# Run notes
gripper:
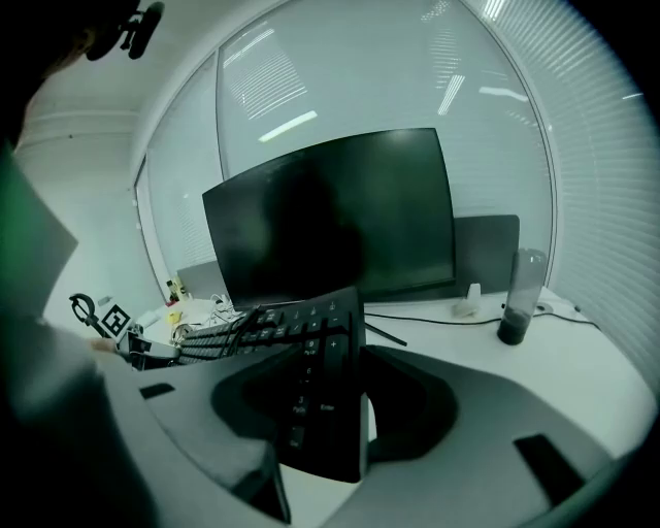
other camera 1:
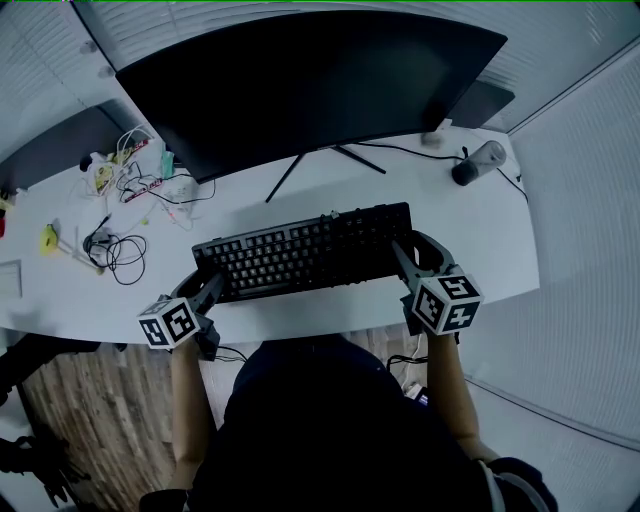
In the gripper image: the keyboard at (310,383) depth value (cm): 8
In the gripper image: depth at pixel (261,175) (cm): 31
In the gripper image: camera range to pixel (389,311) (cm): 43
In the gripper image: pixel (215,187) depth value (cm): 33
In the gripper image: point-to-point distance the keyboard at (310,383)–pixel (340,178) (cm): 33
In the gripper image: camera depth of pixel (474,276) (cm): 35
